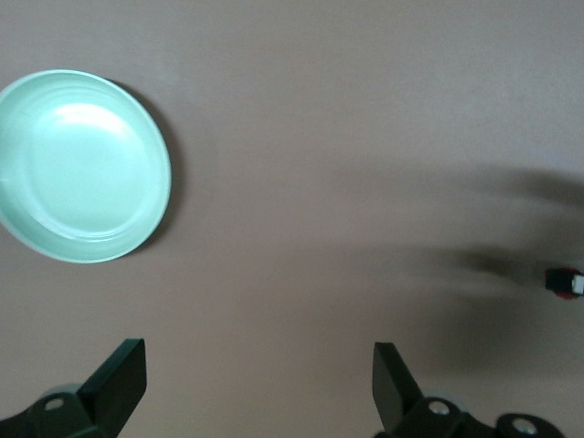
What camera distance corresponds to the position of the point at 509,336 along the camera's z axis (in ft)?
1.517

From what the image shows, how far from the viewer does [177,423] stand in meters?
0.489

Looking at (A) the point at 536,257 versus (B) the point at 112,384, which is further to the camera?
(A) the point at 536,257

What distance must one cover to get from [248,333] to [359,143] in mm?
253

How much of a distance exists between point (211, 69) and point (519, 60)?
0.311 meters

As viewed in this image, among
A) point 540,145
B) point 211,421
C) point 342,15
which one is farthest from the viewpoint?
point 211,421

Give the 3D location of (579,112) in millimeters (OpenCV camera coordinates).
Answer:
(297, -110, 404)

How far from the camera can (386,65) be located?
1.281ft

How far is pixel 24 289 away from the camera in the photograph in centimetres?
44.6

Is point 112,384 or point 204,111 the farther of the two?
point 204,111

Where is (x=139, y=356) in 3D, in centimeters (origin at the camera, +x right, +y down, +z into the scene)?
(-5.7, 5.2, 14.4)

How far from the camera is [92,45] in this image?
1.259 ft

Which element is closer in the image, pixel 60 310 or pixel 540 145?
pixel 540 145

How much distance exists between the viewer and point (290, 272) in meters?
0.441

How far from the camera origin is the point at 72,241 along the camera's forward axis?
420mm

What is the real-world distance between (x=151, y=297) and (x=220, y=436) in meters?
0.206

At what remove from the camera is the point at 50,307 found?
452 millimetres

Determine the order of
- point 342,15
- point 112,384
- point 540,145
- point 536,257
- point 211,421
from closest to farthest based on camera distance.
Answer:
point 112,384 → point 342,15 → point 540,145 → point 536,257 → point 211,421

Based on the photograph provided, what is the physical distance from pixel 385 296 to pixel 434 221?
10.2 cm

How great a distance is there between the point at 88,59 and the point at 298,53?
0.214 m

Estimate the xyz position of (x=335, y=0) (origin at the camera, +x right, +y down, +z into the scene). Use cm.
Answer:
(4.2, -21.3, 37.6)

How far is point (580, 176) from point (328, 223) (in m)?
0.276

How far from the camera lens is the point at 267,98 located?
1.302 ft
